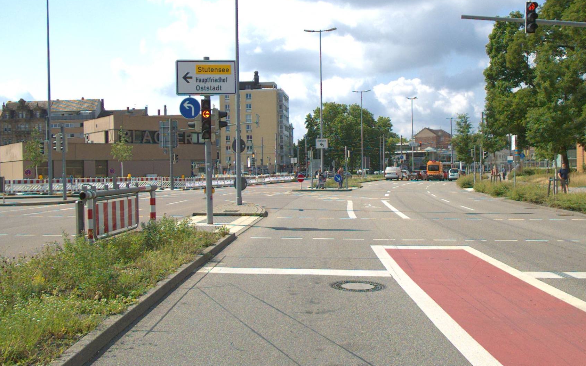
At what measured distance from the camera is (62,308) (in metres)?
5.34

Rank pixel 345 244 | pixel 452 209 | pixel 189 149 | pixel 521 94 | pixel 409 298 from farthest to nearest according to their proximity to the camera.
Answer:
pixel 189 149 > pixel 521 94 > pixel 452 209 > pixel 345 244 > pixel 409 298

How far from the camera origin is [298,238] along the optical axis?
1301 cm

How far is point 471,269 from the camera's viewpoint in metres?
8.80

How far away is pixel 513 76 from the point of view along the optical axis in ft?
171

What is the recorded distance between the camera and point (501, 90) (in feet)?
170

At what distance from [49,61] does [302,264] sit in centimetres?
3037

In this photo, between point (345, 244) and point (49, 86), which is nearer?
point (345, 244)

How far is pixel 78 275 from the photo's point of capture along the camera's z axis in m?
6.54

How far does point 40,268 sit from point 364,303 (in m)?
3.99

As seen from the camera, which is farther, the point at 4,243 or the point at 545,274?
the point at 4,243

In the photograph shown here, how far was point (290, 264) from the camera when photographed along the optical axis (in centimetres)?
929

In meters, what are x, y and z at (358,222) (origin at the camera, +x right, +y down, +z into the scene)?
(2.03, 1.16, 17.30)

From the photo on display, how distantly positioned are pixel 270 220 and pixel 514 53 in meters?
39.8

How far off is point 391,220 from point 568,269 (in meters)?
9.25

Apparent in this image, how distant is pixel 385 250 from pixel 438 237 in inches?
109

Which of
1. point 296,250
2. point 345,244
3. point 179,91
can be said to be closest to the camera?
point 296,250

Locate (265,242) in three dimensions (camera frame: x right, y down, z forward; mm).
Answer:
(-597, 1229, 12187)

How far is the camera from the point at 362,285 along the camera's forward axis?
7.66m

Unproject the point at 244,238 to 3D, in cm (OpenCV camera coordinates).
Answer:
(-109, 122, 1285)

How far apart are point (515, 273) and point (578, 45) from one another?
50.3m

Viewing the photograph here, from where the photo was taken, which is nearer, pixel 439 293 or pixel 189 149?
pixel 439 293

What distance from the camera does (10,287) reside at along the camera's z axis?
5.96 metres
